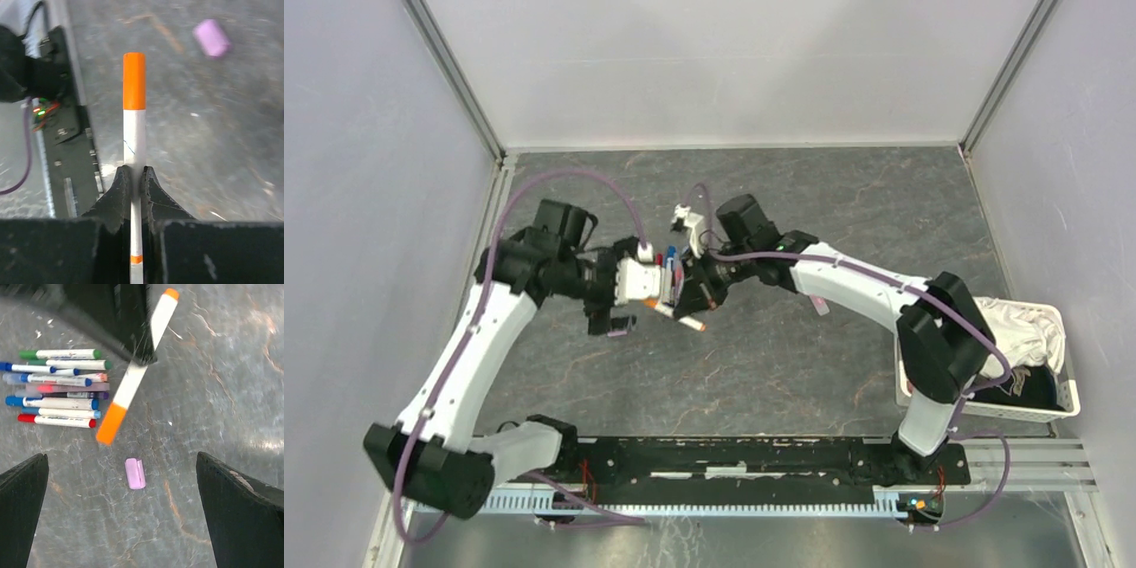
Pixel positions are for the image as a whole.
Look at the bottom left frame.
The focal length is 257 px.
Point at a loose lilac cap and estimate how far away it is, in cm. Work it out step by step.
Location: (135, 473)
Endpoints: (132, 458), (138, 489)
Apparent span = √((138 − 132)² + (489 − 458)²) = 32 px
Real span ≈ 4.2 cm
Distance = focal length × real span / apparent span = 257 × 4.2 / 32 = 33.7 cm
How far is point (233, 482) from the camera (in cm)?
9.7
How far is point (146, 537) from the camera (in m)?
0.37
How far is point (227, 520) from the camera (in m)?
0.10
